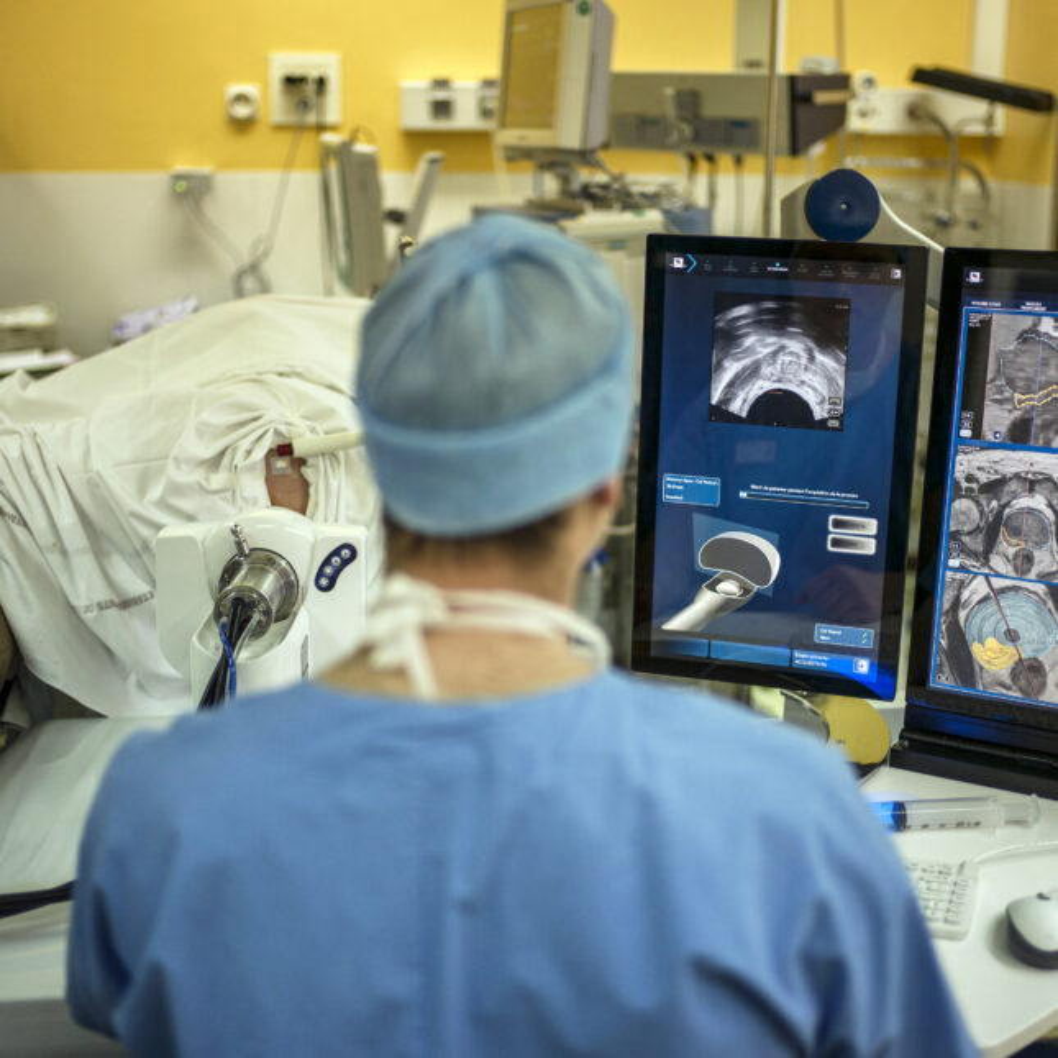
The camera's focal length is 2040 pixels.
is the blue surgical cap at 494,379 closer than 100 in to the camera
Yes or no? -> yes
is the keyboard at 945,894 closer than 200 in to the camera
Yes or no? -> yes
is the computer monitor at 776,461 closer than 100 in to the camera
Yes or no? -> yes
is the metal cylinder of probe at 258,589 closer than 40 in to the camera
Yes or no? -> no
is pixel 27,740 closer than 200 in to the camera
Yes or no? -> yes
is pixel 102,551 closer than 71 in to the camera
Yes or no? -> no
